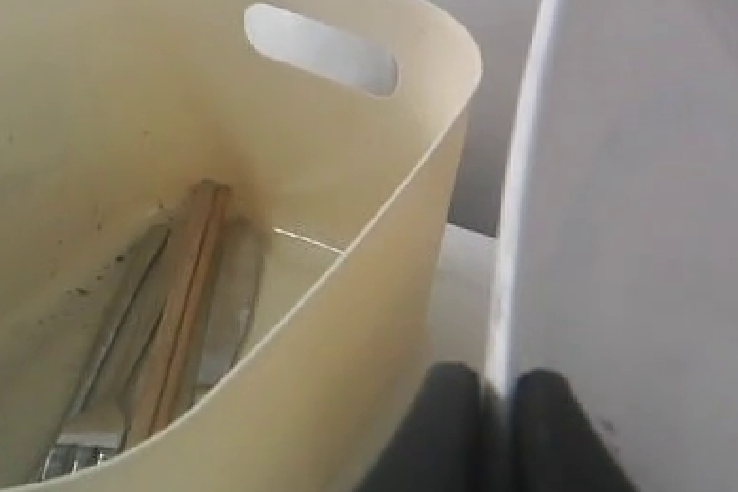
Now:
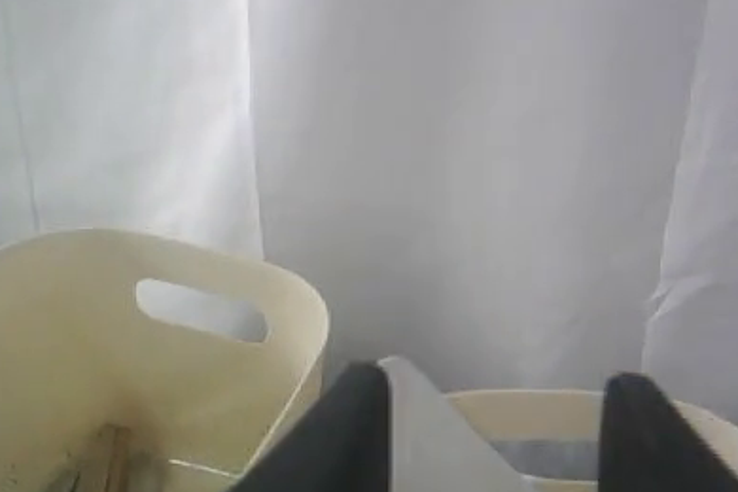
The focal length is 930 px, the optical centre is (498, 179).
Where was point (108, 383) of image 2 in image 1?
[208, 130]
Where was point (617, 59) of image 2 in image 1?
out of view
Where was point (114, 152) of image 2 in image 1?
out of view
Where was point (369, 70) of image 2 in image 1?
out of view
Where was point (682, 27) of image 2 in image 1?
out of view
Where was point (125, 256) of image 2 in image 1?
out of view
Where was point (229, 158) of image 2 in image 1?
out of view
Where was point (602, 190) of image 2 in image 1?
out of view
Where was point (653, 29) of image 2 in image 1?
out of view
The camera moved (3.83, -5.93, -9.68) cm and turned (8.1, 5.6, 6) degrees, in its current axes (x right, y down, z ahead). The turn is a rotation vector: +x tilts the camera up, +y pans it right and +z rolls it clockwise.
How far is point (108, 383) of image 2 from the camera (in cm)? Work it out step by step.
In image 1: (208, 130)
Lens distortion: small
Corrected for the turn = (208, 130) rotated by (-8.1, -5.6, -6) degrees = (106, 299)
Shift in y = 299 - 383 = -84 px
Pixels from centre = 299 - 179 = 120 px
Depth = (focal length * move down - pixels from centre * move ahead) / shift = (930 * (-5.93) - 120 * (-9.68)) / (-84) = (-5514.9 - (-1161.6)) / (-84) = -4353.3 / (-84) = 51.8 cm
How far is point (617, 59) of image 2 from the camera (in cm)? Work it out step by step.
In image 1: out of view, so can't triangulate
Estimated depth ~ 47.9 cm
